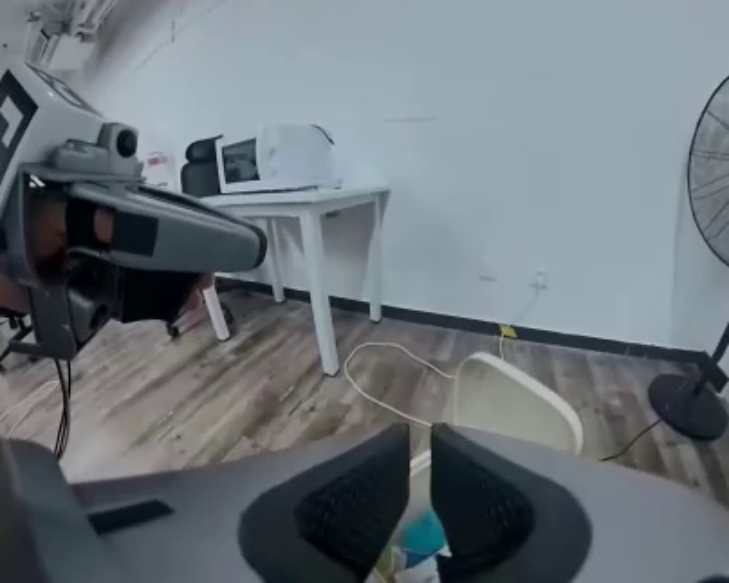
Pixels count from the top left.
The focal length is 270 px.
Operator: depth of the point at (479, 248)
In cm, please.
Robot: 130.2
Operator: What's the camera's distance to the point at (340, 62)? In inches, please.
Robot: 49.4
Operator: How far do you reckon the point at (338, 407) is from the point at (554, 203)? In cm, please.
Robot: 133.3
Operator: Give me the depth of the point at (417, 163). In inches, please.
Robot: 50.7
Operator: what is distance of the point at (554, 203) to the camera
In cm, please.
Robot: 104.6
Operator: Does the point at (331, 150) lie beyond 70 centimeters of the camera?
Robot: Yes
